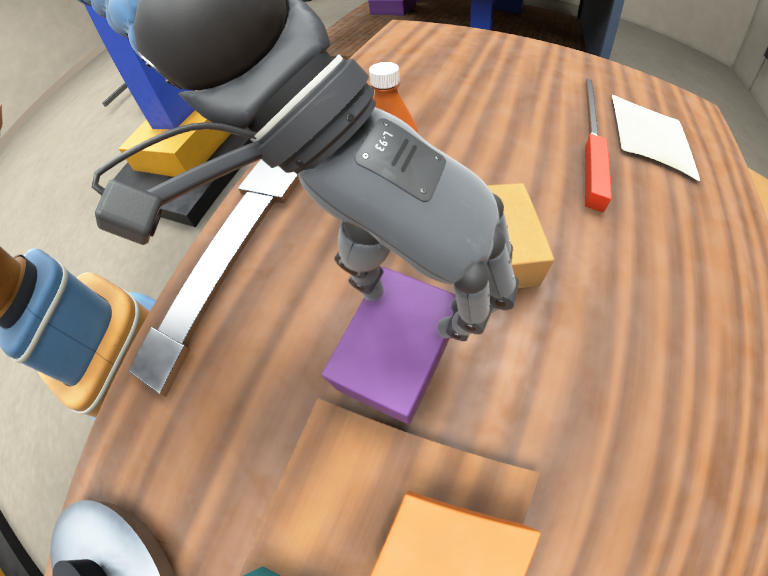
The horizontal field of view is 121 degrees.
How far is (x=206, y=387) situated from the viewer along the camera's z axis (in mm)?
330

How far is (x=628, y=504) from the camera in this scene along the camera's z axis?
236 millimetres

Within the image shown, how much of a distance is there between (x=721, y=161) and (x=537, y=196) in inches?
17.65

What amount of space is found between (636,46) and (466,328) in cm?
383.8

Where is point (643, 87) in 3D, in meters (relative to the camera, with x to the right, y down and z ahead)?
(0.548, -0.423, 0.547)

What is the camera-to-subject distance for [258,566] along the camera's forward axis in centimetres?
23.1

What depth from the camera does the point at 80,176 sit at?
1957mm

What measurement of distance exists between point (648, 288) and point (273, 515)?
44.4cm

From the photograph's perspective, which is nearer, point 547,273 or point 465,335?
point 465,335

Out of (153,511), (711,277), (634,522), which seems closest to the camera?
(634,522)

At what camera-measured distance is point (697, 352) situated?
0.293 metres

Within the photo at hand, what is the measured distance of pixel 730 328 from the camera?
29.7 centimetres

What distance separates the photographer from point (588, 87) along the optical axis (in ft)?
1.702

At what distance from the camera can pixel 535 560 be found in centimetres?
22.7

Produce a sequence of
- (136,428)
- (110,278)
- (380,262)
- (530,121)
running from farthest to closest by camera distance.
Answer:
(110,278)
(530,121)
(136,428)
(380,262)

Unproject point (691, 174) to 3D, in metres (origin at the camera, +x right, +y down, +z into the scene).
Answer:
(0.482, -0.178, 0.407)

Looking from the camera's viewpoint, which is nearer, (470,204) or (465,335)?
(470,204)

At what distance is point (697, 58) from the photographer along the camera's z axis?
229.2 cm

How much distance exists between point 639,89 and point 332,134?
0.763 meters

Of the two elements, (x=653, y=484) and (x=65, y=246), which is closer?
(x=653, y=484)

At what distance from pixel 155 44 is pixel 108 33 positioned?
1783mm

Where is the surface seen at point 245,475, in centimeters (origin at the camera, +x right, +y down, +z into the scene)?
(-12.6, 17.1, 28.5)

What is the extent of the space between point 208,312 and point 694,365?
1.777ft
